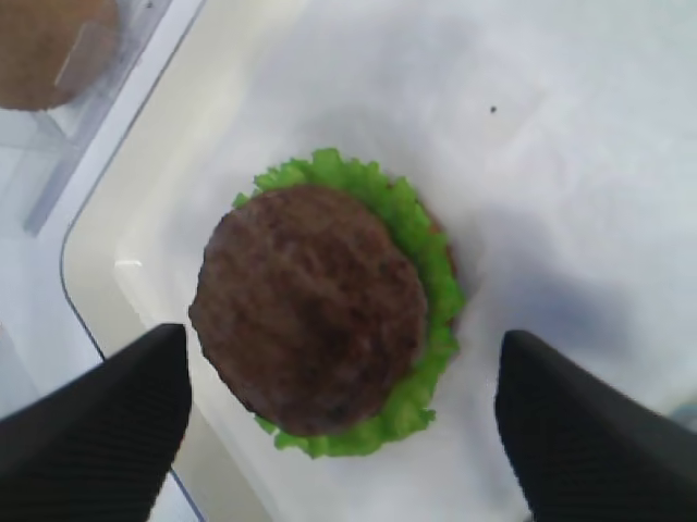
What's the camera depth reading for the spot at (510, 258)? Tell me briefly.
Looks like 18.9 centimetres.
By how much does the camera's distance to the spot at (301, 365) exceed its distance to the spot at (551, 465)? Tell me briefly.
The spot at (301, 365) sits 8.2 centimetres further back.
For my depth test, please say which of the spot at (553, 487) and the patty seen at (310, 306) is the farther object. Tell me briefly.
The patty seen at (310, 306), it's more distant.
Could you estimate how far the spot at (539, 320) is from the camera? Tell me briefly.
Estimated at 18.5 centimetres.
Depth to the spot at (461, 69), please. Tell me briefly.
The spot at (461, 69) sits about 19.8 centimetres away.
